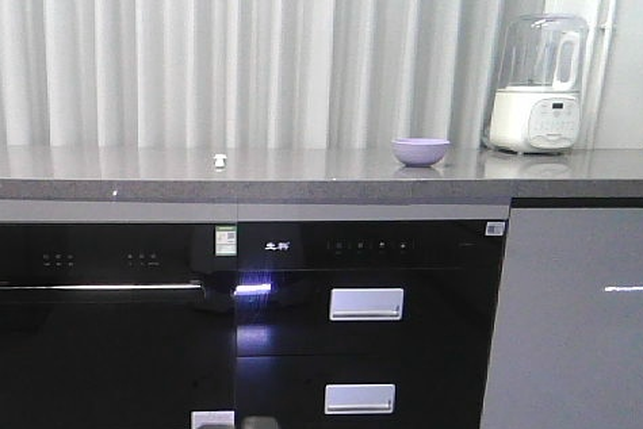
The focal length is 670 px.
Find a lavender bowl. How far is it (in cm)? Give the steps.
Pixel: (420, 152)
Edges: (394, 152), (446, 152)
Apparent size = 446 - 394 = 52 px
Actual size ≈ 11.4 cm
Depth = focal length × actual size / apparent size = 670 × 11.4 / 52 = 146.9 cm
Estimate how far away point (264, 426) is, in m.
0.110
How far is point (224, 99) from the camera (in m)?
1.959
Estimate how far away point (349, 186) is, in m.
1.396
